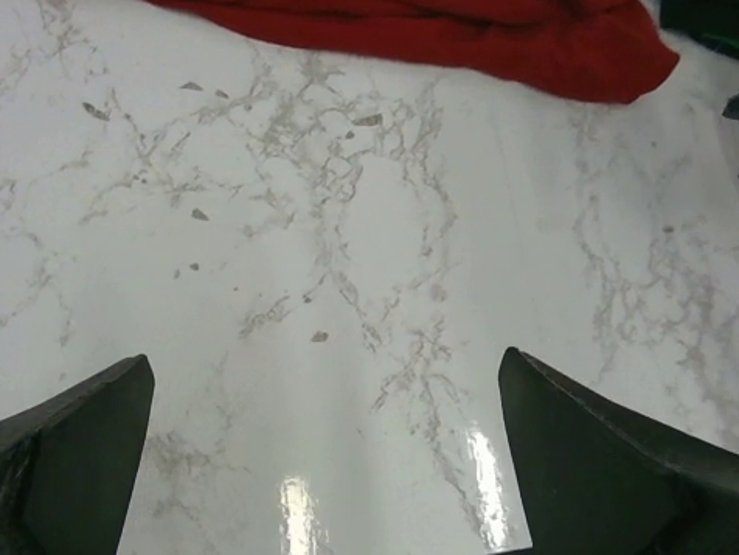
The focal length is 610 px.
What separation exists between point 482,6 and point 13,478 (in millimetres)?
490

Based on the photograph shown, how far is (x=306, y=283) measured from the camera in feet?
1.251

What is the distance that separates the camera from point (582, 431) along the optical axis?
10.4 centimetres

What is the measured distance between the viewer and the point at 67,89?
358 millimetres

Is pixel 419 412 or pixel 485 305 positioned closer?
pixel 419 412

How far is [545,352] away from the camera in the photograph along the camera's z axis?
1.443ft

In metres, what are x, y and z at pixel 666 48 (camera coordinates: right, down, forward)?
(0.252, -0.193, 0.535)

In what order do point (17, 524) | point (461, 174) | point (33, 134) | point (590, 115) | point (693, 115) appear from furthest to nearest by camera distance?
point (693, 115), point (590, 115), point (461, 174), point (33, 134), point (17, 524)

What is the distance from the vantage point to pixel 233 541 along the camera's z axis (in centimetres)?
31.4

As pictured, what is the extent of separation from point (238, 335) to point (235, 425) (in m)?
0.052

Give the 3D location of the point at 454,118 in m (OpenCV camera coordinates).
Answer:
(0.065, -0.122, 0.478)

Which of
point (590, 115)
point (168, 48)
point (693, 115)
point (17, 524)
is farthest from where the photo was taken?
point (693, 115)

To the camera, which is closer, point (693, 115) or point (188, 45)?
point (188, 45)

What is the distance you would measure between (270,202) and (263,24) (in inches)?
5.31

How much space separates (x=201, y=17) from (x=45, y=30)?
3.96 inches

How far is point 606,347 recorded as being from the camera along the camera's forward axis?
465mm

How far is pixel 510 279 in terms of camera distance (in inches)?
17.65

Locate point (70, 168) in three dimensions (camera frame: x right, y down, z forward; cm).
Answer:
(-17.4, -6.3, 34.3)

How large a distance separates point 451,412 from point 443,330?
55 millimetres

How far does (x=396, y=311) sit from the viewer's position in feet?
1.315

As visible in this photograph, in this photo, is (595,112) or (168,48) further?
(595,112)

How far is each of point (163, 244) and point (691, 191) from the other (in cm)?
46.8

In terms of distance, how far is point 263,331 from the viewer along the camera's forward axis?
1.178ft
